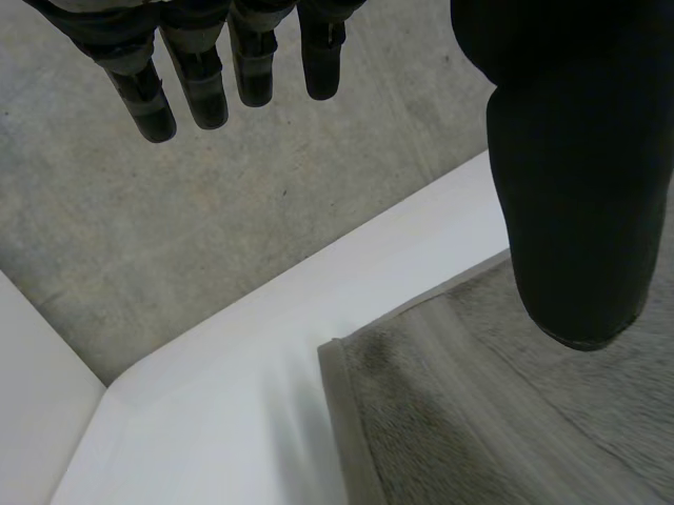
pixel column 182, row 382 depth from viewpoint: 45.2 centimetres
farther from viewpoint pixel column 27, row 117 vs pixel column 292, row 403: pixel column 27, row 117
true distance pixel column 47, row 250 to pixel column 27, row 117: 16.4 centimetres
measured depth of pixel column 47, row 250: 52.8 centimetres
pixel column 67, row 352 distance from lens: 53.3 centimetres
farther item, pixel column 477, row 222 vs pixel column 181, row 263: pixel column 181, row 263
